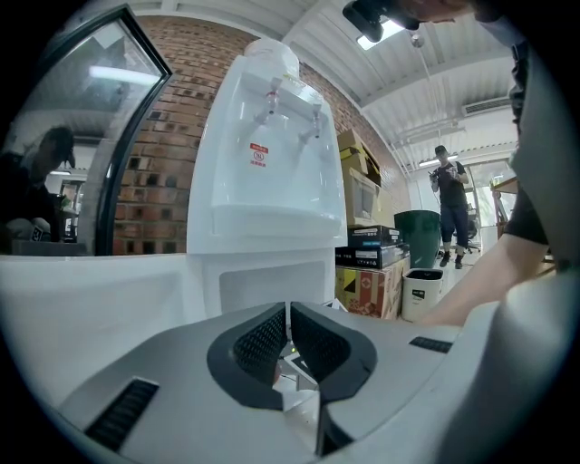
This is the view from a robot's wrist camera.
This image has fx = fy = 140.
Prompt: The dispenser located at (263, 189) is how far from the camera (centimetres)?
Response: 20.0 centimetres.

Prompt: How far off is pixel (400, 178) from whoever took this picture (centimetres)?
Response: It's about 263.0 centimetres away.

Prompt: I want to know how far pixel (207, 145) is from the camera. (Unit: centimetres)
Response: Looks like 13.3 centimetres.

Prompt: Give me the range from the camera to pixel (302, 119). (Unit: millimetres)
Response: 248 millimetres or so.

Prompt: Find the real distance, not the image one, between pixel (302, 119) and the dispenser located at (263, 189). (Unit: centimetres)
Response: My estimate is 19.7 centimetres.

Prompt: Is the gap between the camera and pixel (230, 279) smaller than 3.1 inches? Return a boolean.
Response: false

